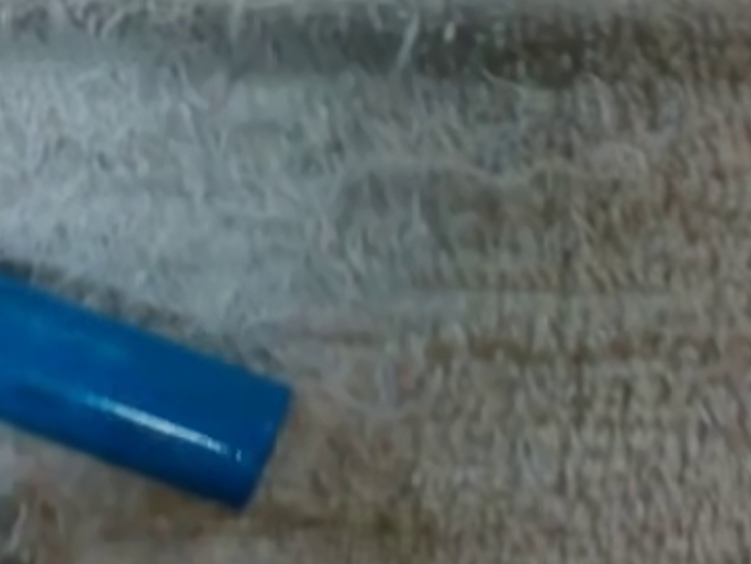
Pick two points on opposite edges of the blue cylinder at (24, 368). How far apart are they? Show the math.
True size ≈ 1.7 cm
Edge pixels: (5, 420), (53, 296)
Size in the image = √((53 - 5)² + (420 - 296)²) = 133 px
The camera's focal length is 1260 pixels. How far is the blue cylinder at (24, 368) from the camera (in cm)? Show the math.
Depth = focal length · true size / size in the image = 1260 · 1.7 / 133 = 16.1 cm
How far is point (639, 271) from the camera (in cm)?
17.5
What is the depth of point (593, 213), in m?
0.174
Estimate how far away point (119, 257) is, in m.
0.175
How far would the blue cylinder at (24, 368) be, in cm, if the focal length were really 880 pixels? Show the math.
Depth = focal length · true size / size in the image = 880 · 1.7 / 133 = 11.2 cm
